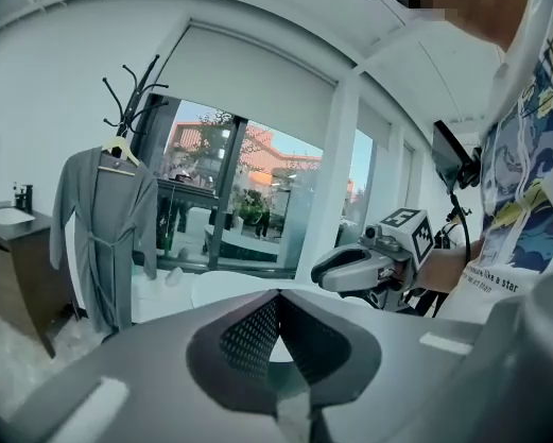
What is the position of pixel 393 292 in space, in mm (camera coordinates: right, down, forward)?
(178, 111, 203)

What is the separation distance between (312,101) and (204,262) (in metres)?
1.768

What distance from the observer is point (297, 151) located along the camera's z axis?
141.2 cm

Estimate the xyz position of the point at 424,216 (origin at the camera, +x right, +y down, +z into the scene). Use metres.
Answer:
(0.219, -0.006, 0.188)

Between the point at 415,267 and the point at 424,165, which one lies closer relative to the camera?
the point at 415,267

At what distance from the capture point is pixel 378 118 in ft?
5.363

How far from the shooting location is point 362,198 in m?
1.922

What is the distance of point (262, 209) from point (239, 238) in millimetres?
333

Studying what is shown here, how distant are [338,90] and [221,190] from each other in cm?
151.2

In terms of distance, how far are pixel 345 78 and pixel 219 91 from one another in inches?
48.92

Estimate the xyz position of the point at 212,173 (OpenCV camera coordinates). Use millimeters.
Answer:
(-499, -371, 1173)

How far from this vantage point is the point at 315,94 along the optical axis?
4.139 feet

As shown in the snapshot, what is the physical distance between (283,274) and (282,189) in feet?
2.775

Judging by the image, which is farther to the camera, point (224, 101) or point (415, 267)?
point (224, 101)

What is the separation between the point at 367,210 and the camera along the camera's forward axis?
6.581ft

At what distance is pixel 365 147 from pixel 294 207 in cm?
129.5

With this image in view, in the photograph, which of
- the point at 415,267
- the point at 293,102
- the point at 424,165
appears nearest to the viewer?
the point at 415,267

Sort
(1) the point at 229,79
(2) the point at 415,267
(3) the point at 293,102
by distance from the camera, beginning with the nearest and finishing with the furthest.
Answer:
1. (2) the point at 415,267
2. (1) the point at 229,79
3. (3) the point at 293,102

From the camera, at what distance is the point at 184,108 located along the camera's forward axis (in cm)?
99.2

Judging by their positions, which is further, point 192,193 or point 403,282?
point 192,193

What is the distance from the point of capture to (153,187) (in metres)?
0.639

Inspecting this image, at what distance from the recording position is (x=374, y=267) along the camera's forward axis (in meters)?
0.191

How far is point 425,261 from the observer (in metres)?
0.191
